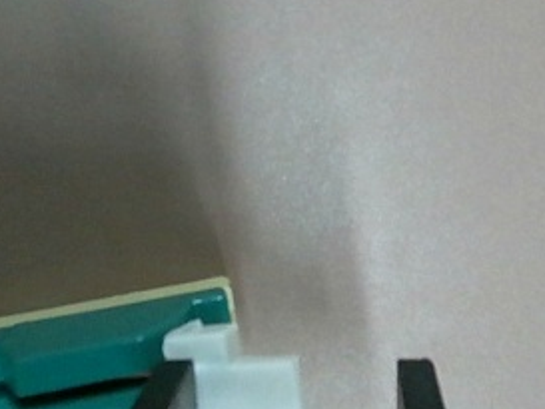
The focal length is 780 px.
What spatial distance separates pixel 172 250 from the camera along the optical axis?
0.215 metres

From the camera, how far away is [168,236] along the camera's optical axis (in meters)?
0.215

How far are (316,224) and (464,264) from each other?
0.147ft

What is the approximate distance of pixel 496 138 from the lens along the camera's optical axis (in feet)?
0.724

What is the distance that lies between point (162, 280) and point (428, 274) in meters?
0.074

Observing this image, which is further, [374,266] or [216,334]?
[374,266]

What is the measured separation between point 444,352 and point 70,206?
11.2cm

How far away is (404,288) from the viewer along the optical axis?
0.221 metres

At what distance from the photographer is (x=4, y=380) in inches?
7.09

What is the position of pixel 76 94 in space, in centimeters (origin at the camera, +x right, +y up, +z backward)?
(-5.2, 3.0, -21.0)

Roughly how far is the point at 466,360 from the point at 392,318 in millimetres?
26

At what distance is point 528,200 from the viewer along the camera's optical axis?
223 millimetres

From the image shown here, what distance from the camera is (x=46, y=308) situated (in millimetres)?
213

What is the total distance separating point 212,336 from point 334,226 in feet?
0.212

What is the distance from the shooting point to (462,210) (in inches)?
8.71

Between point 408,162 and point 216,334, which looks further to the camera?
point 408,162

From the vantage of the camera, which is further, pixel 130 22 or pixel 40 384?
pixel 130 22

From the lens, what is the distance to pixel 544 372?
0.227 meters

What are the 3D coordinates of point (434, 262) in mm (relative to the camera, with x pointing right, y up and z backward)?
(47, -17, -222)

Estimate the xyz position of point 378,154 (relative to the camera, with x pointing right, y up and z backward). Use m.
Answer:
(0.030, 0.014, -0.218)

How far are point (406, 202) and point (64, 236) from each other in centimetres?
9.4
